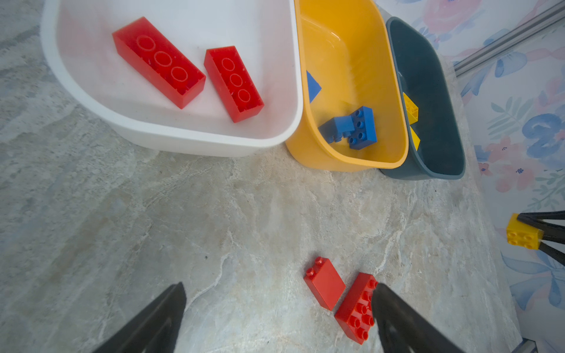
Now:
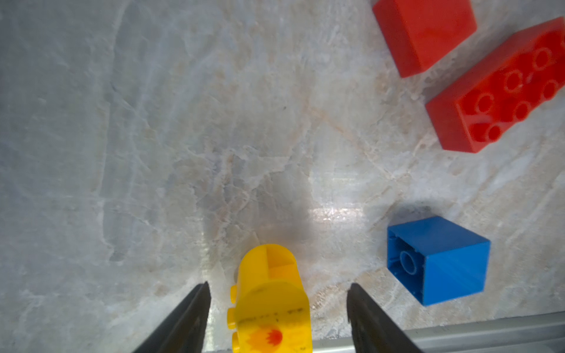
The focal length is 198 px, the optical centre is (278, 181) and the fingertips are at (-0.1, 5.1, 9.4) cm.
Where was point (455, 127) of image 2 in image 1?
[350, 331]
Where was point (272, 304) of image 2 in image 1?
out of view
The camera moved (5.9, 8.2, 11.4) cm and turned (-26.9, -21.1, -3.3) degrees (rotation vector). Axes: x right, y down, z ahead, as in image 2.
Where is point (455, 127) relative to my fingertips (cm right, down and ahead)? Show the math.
Same point in image 1: (350, 331)
Lens distortion: small, but non-square pixels can throw off triangulation
Depth by eye ≈ 10.7 cm
Right of the camera ≈ 9.7 cm
Down from the camera ≈ -2.7 cm
From the fingertips = (right, down, depth) - fingertips = (9.7, -2.7, 10.7) - (-0.1, 5.1, 9.4) = (9.8, -7.8, 1.3) cm
Would the fingertips close on that exact spot? no
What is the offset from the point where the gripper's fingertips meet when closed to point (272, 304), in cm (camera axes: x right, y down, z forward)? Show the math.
Same point in image 1: out of view, so can't triangulate
Depth by eye ≈ 9.8 cm
Right of the camera ≈ -0.3 cm
Down from the camera ≈ 5.7 cm
From the fingertips = (right, down, depth) - fingertips = (-0.3, 5.7, 9.8) - (-0.1, 5.1, 9.4) = (-0.2, 0.6, 0.4) cm
Would the fingertips close on that exact spot? yes
